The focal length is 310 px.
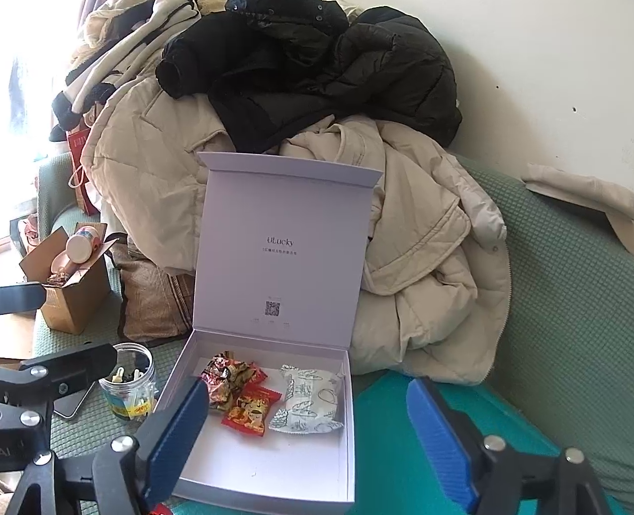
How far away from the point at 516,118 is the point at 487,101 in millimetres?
76

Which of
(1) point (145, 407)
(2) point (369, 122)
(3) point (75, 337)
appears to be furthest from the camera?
(2) point (369, 122)

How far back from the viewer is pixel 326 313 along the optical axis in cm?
40.9

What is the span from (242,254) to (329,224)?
12.0 centimetres

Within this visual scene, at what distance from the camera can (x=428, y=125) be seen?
0.52 metres

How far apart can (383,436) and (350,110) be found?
56.8cm

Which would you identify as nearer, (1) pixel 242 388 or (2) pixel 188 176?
(1) pixel 242 388

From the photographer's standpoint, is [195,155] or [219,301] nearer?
[219,301]

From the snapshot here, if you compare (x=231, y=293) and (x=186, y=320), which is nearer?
(x=231, y=293)

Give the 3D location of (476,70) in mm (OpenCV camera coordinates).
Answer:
(353, -429, 532)

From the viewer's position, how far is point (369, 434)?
35.1 centimetres

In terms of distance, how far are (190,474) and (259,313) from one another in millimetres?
228

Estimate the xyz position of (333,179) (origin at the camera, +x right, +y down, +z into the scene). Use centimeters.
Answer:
(2.2, -10.2, 39.4)

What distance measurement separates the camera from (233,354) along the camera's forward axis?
419 millimetres

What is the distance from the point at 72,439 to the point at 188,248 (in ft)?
1.02

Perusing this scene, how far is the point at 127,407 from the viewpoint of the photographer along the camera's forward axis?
28.5 centimetres

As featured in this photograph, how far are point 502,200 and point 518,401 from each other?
339 mm

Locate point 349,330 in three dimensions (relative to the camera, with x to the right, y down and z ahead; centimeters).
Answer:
(4.5, 9.9, 41.1)

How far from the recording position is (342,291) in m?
0.41

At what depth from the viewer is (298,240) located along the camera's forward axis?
1.323ft

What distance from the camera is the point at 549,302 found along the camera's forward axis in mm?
380

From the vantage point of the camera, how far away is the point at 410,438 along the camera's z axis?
348 millimetres

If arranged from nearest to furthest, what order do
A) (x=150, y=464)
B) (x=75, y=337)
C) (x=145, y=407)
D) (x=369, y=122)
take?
1. (x=150, y=464)
2. (x=145, y=407)
3. (x=75, y=337)
4. (x=369, y=122)
